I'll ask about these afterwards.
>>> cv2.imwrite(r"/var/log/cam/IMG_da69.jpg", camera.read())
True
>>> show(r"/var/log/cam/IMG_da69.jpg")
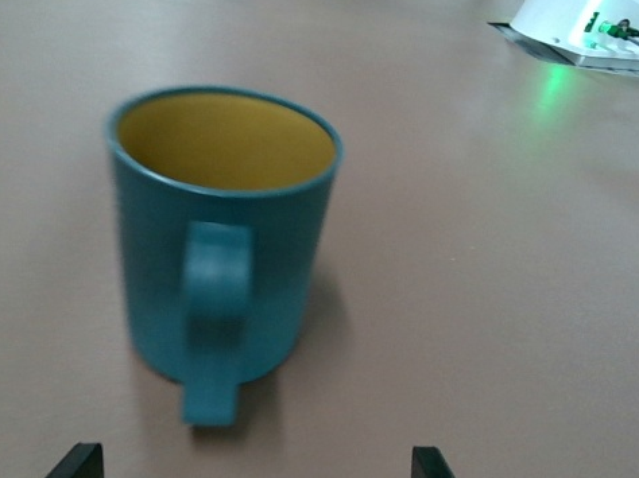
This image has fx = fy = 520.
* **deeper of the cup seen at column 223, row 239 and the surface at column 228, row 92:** surface at column 228, row 92
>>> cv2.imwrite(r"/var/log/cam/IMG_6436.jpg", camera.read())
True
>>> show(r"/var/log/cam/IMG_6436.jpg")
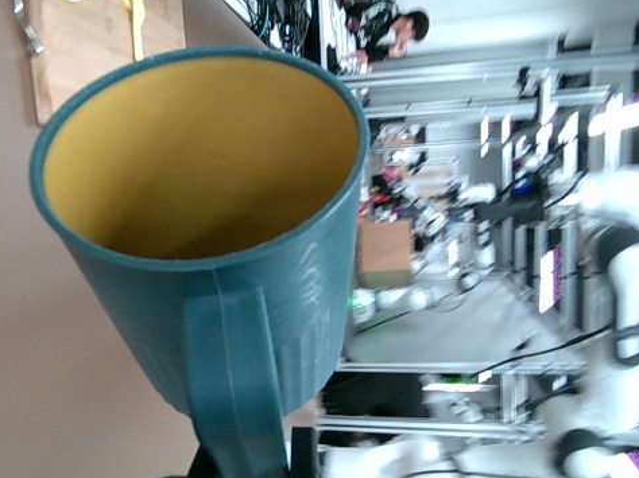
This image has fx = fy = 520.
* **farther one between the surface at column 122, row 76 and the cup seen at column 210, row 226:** cup seen at column 210, row 226
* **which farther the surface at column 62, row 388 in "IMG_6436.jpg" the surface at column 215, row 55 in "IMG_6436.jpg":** surface at column 62, row 388 in "IMG_6436.jpg"
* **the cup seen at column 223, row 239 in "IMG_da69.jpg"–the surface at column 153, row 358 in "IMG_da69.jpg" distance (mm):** 77
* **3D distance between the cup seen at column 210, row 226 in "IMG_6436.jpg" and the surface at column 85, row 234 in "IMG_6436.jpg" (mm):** 53
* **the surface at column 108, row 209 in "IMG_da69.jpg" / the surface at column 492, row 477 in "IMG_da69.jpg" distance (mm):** 231
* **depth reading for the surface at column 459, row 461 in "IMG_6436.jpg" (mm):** 1094
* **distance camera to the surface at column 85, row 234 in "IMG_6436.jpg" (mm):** 136
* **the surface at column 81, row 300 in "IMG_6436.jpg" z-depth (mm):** 534
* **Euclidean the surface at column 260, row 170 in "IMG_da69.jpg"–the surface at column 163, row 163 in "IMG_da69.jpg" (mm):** 40
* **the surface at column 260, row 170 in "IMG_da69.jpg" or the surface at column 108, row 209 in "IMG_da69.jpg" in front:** surface at column 260, row 170 in "IMG_da69.jpg"
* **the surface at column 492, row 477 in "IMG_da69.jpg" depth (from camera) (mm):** 195
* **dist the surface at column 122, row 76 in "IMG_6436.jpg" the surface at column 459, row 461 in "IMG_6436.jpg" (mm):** 1135
